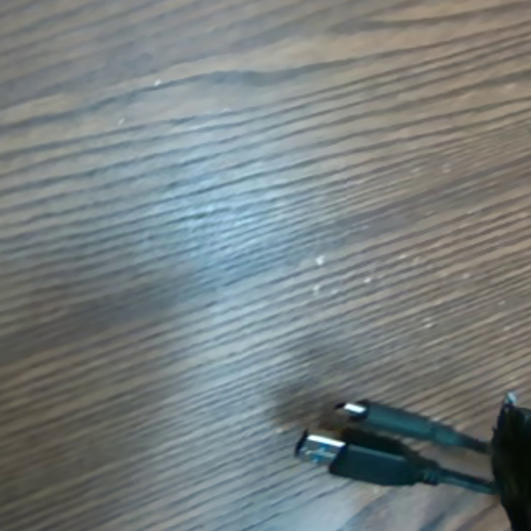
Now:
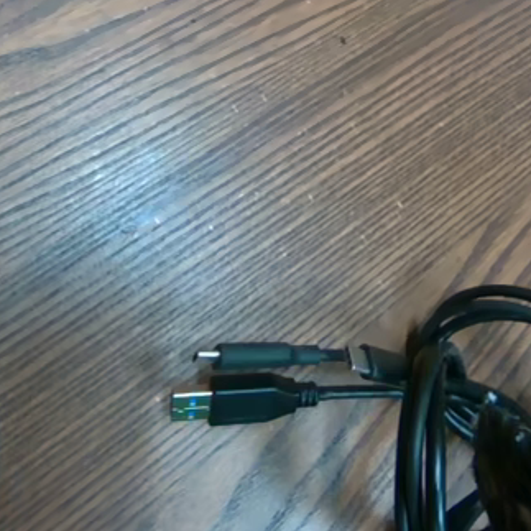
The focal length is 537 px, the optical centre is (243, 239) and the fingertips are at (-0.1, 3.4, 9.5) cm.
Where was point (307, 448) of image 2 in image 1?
[404, 522]
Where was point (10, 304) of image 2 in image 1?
[171, 303]
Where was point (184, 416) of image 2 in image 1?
[309, 458]
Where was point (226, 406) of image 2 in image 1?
[352, 461]
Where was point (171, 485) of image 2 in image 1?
[272, 517]
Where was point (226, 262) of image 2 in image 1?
[372, 317]
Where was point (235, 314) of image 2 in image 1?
[368, 371]
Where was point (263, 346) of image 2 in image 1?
[405, 414]
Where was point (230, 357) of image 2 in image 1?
[374, 417]
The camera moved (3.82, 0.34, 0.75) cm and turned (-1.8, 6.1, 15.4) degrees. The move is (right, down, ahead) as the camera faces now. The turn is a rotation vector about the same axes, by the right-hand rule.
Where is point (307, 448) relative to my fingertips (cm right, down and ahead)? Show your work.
Same point in image 1: (404, 522)
Lens distortion: small
With the camera's turn undone = (404, 522) rotated by (1.8, -6.1, -15.4) degrees = (405, 450)
Shift in x = 405 - 307 = 98 px
Pixels from centre = 405 - 243 = 162 px
Depth = (focal length × move right - pixels from centre × move ahead) / shift = (537 × 3.82 - 162 × 0.75) / 98 = (2051.34 - 121.5) / 98 = 1929.84 / 98 = 19.7 cm
Right of the camera = (x - centre x) × depth / focal length = (307 - 243) × 19.7 / 537 = 2.3 cm
Down from the camera = (y - centre y) × depth / focal length = (448 - 239) × 19.7 / 537 = 7.7 cm
From the fingertips = (right, down, depth) - fingertips = (2.3, 7.7, 19.7) - (-0.1, 3.4, 9.5) = (2.4, 4.3, 10.2) cm
If I closed now, would that point be between the fingertips? no
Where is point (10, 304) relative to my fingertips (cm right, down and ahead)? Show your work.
Same point in image 1: (171, 303)
Lens distortion: small
With the camera's turn undone = (171, 303) rotated by (1.8, -6.1, -15.4) degrees = (131, 312)
Shift in x = 131 - 10 = 121 px
Pixels from centre = 131 - 243 = -112 px
Depth = (focal length × move right - pixels from centre × move ahead) / shift = (537 × 3.82 - (-112) × 0.75) / 121 = (2051.34 - (-84)) / 121 = 2135.34 / 121 = 17.6 cm
Right of the camera = (x - centre x) × depth / focal length = (10 - 243) × 17.6 / 537 = -7.6 cm
Down from the camera = (y - centre y) × depth / focal length = (304 - 239) × 17.6 / 537 = 2.1 cm
From the fingertips = (right, down, depth) - fingertips = (-7.6, 2.1, 17.6) - (-0.1, 3.4, 9.5) = (-7.5, -1.3, 8.1) cm
If I closed now, would that point be between the fingertips? no
